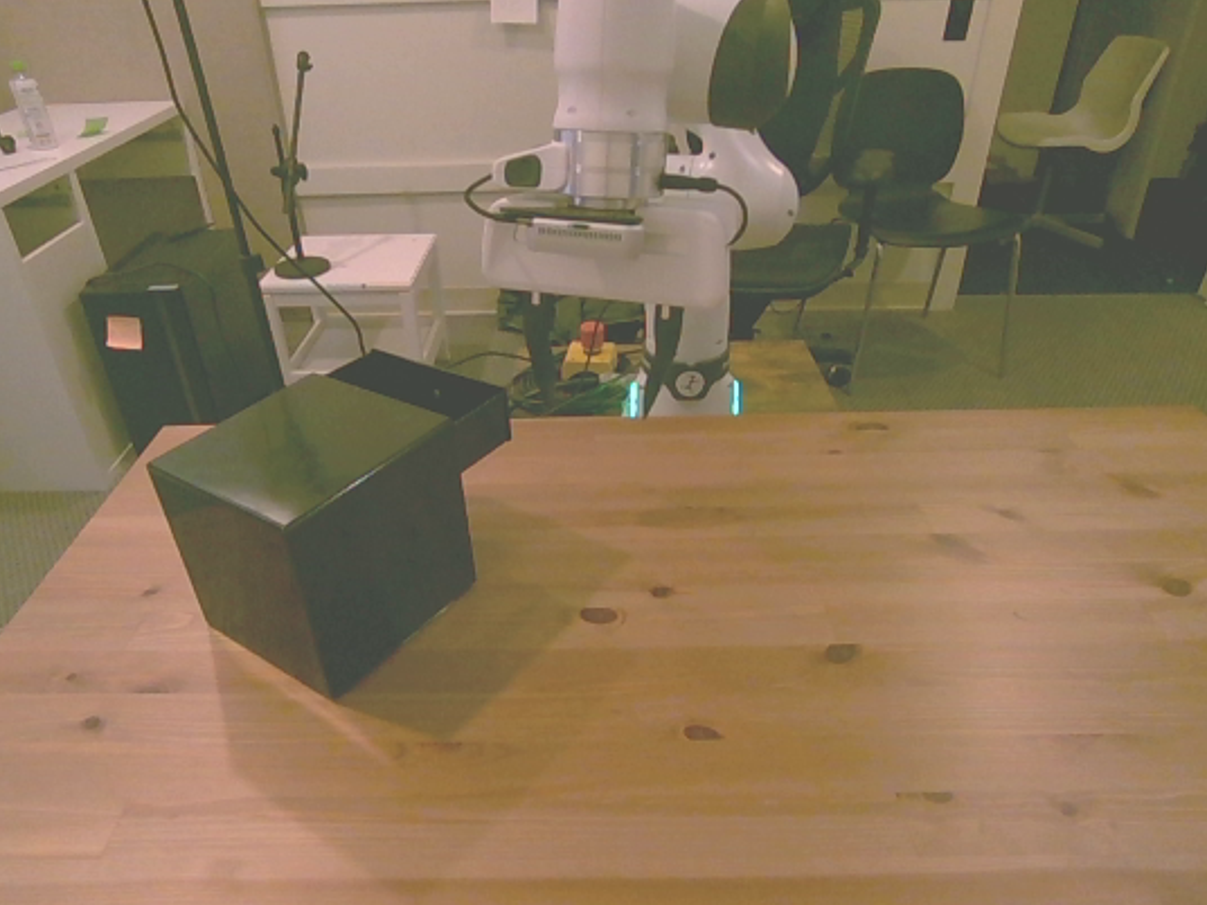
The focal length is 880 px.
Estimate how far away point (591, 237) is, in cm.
67.9
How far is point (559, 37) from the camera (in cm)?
61.8
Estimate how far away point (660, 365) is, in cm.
70.5
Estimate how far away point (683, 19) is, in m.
0.661
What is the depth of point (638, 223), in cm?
66.0
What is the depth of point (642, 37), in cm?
59.6
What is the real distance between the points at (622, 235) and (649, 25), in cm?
14.3
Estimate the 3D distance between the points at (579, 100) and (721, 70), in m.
0.120
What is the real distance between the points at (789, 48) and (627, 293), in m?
0.216
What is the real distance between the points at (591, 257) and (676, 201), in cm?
7.7
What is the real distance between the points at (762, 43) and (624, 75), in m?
0.121
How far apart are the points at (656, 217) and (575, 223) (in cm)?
6.4
